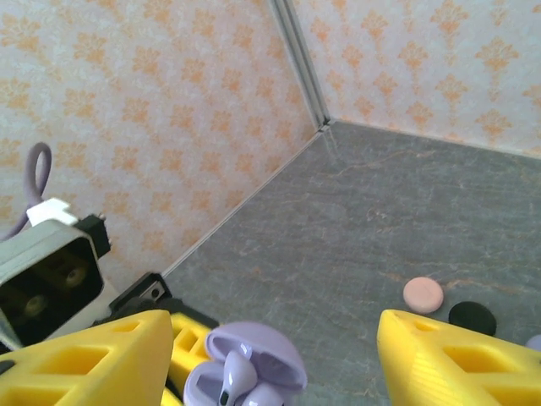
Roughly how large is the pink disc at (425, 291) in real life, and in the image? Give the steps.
Physical size ≈ 5.0 cm
Opposite edges: (410, 308), (436, 281)
Size in the image = √((436 − 410)² + (308 − 281)²) = 37 px
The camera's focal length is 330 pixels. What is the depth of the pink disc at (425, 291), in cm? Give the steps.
Distance from the camera = focal length × physical size ÷ size in the image = 330 × 5.0 ÷ 37 = 44.6 cm
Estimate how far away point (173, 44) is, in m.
0.641
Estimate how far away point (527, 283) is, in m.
0.411
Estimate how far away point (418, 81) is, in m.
0.639
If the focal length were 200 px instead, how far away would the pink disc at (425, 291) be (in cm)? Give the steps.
Distance from the camera = focal length × physical size ÷ size in the image = 200 × 5.0 ÷ 37 = 27.0 cm
